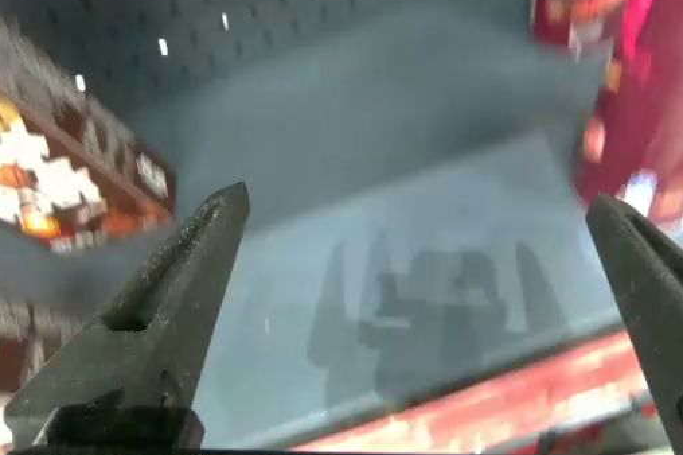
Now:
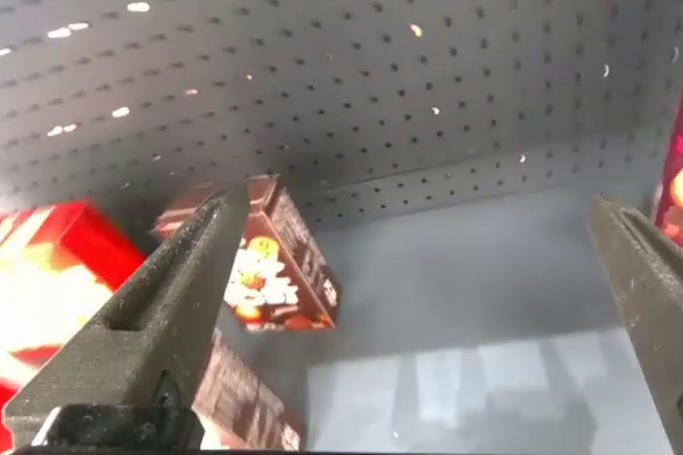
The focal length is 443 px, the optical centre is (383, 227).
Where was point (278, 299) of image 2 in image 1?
[72, 197]
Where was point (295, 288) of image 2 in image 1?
[84, 173]
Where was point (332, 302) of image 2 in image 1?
[160, 187]
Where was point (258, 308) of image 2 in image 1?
[51, 217]
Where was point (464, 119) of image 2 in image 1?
out of view
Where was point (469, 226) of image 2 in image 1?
[325, 62]
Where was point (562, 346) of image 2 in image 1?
[452, 175]
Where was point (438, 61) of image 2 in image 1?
out of view
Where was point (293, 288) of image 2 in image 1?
[82, 174]
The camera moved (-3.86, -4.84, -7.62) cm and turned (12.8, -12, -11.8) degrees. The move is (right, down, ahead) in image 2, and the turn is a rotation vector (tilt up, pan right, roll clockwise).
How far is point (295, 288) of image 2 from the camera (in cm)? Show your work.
Match in image 1: (84, 173)
Lens distortion: small
Without the rotation = (84, 173) rotated by (-12.8, 12, 11.8) degrees = (212, 228)
Parallax in x = 212 − 295 = -83 px
Pixels from centre = 212 − 383 = -171 px
Depth = (focal length × move right − pixels from centre × move ahead) / parallax = (443 × (-3.86) − (-171) × (-7.62)) / (-83) = (-1709.98 − 1303.02) / (-83) = -3013 / (-83) = 36.3 cm
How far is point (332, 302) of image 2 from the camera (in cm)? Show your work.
Match in image 1: (160, 187)
Lens distortion: small
Without the rotation = (160, 187) rotated by (-12.8, 12, 11.8) degrees = (269, 253)
Parallax in x = 269 − 332 = -63 px
Pixels from centre = 269 − 383 = -114 px
Depth = (focal length × move right − pixels from centre × move ahead) / parallax = (443 × (-3.86) − (-114) × (-7.62)) / (-63) = (-1709.98 − 868.68) / (-63) = -2578.66 / (-63) = 40.9 cm
